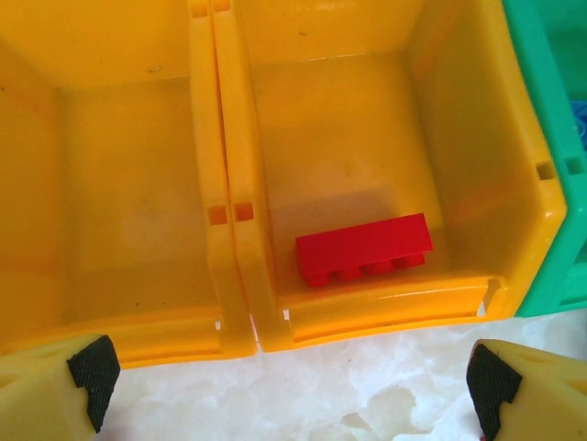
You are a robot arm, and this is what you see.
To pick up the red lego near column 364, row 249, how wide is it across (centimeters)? I'd put it at 2.5cm.
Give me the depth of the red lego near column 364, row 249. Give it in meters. The depth is 0.172m.
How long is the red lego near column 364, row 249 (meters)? 0.064m, roughly.
